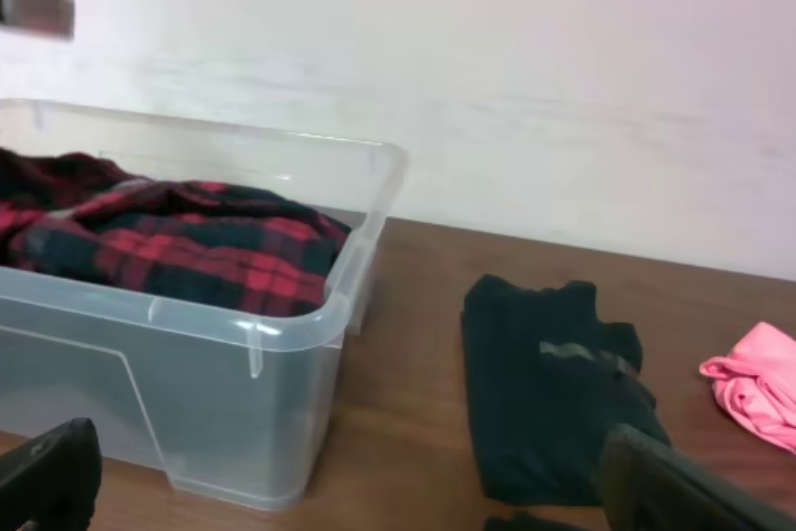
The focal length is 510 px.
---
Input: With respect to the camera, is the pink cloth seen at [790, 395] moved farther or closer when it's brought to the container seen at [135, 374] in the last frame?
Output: Closer
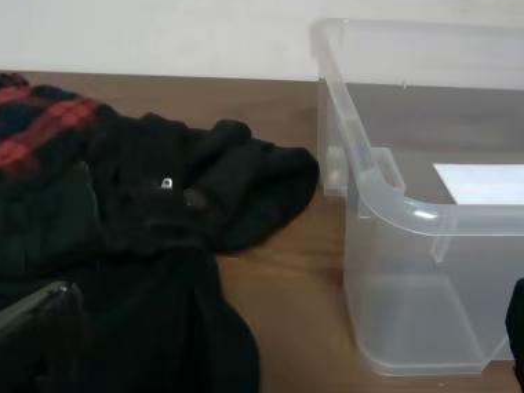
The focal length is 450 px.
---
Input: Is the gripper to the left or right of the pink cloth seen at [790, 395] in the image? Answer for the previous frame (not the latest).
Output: Left
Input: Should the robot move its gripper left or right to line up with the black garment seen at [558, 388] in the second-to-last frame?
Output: Right
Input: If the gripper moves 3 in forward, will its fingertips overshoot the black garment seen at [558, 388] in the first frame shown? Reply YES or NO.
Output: NO
